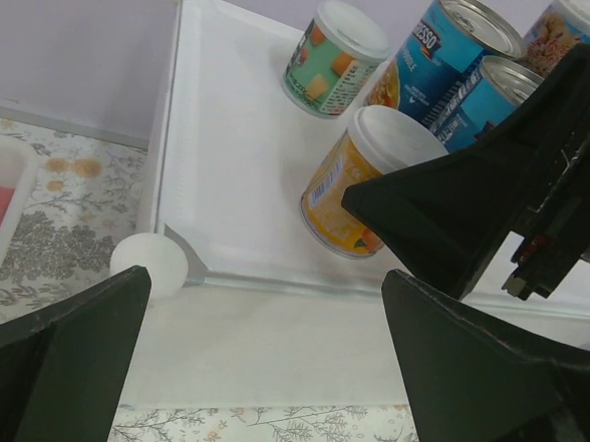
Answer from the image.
1. Which direction, left or right, in the image should the yellow jar at pixel [381, 142] be carried to place it onto the blue can at pixel [500, 85]?
right
2. When the blue can at pixel [500, 85] is dragged toward the photo's centre, which side of it leads, right or left?
left
